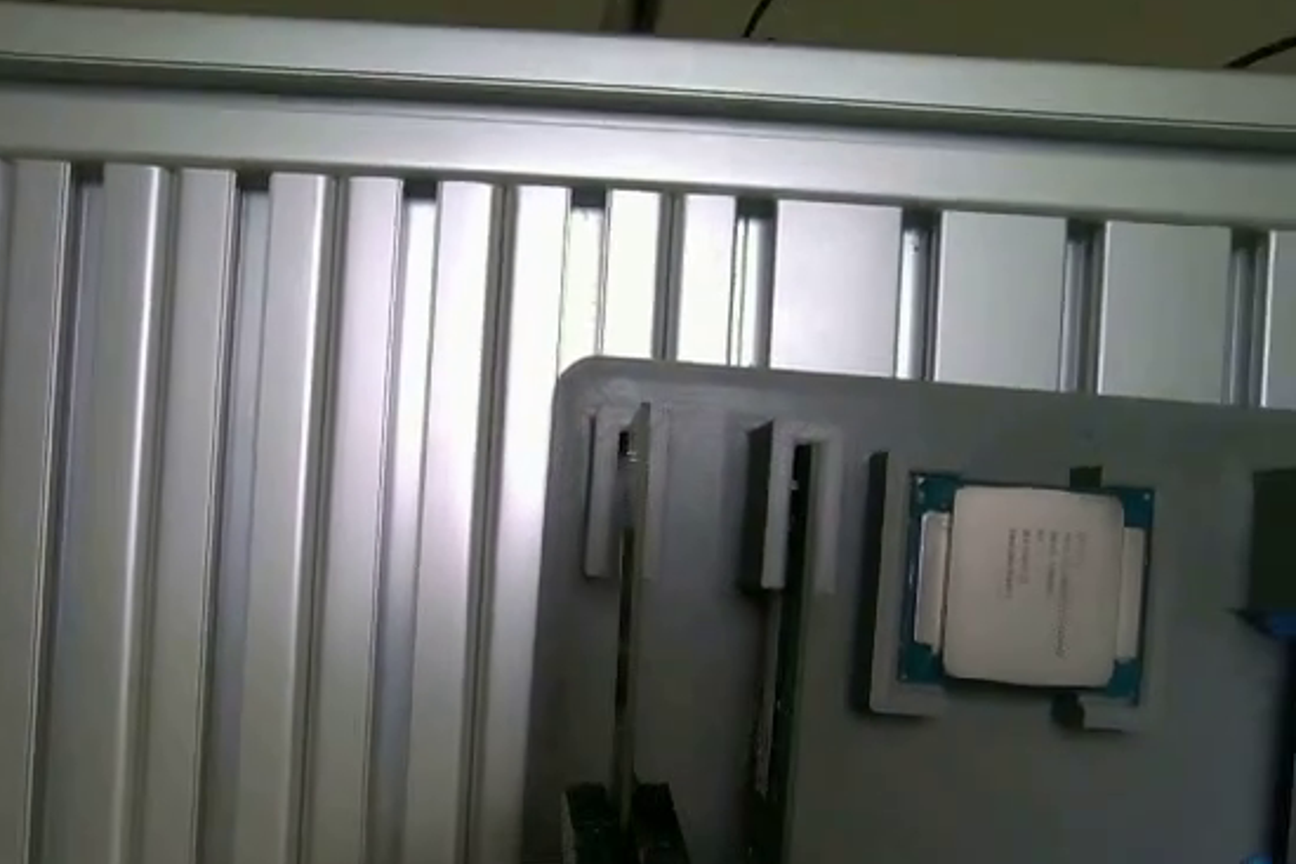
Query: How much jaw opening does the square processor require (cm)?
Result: 5 cm
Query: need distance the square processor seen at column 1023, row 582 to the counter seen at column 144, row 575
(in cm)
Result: 20 cm
